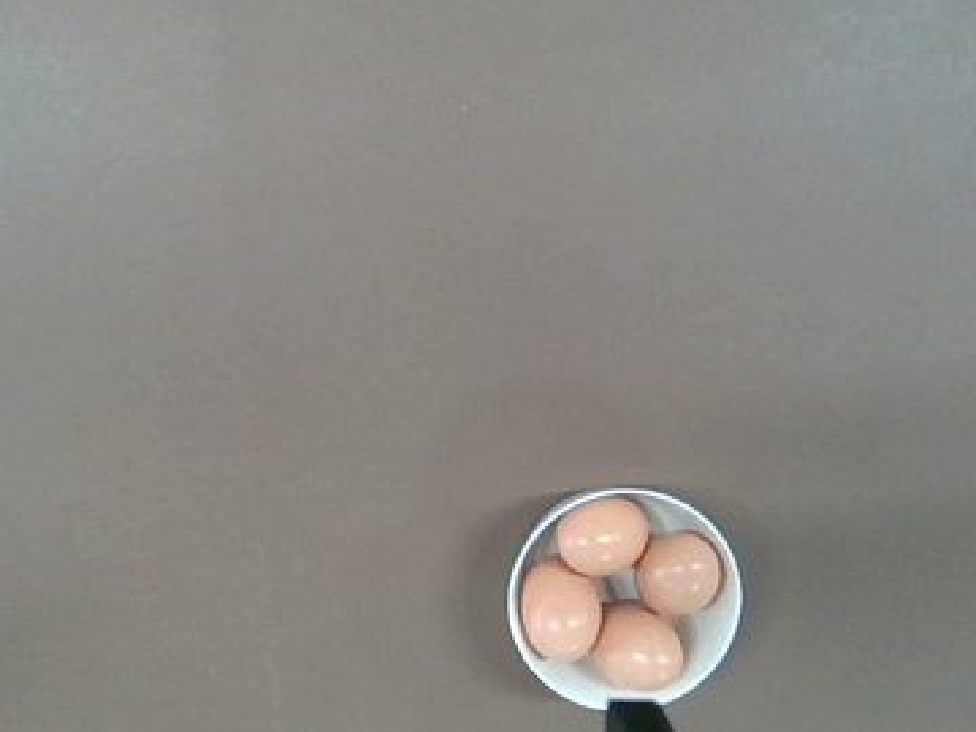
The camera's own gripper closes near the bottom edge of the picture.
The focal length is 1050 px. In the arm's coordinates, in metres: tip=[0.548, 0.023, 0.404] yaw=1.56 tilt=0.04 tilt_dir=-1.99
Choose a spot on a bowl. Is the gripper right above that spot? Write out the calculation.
Bowl: pixel (708, 633)
Spot straight below the gripper: (375, 376)
Gap right in the picture ≈ 0.172 m
Gap up in the picture ≈ -0.133 m
Picture right, in the arm's axes = (cos(yaw), sin(yaw)) = (cos(1.56), sin(1.56)) = (0.011, 1.000)
Picture up, in the arm's axes = (-sin(yaw), cos(yaw)) = (-1.000, 0.011)
Move = gap right × picture right + gap up × picture up = 0.172 × (0.011, 1.000) + (-0.133) × (-1.000, 0.011) = (0.135, 0.171) m
Goal = tip + move = (0.548, 0.023) + (0.135, 0.171) = (0.683, 0.194) m
Length of the move = √(0.135² + 0.171²) = 0.218 m
Lined up (within 0.02 m)? 0.218 ≥ 0.02, so no
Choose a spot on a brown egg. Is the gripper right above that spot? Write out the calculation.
Brown egg: pixel (635, 654)
Spot straight below the gripper: (375, 376)
Gap right in the picture ≈ 0.129 m
Gap up in the picture ≈ -0.134 m
Picture right, in the arm's axes = (cos(yaw), sin(yaw)) = (cos(1.56), sin(1.56)) = (0.011, 1.000)
Picture up, in the arm's axes = (-sin(yaw), cos(yaw)) = (-1.000, 0.011)
Move = gap right × picture right + gap up × picture up = 0.129 × (0.011, 1.000) + (-0.134) × (-1.000, 0.011) = (0.135, 0.128) m
Goal = tip + move = (0.548, 0.023) + (0.135, 0.128) = (0.683, 0.151) m
Length of the move = √(0.135² + 0.128²) = 0.186 m
Lined up (within 0.02 m)? 0.186 ≥ 0.02, so no
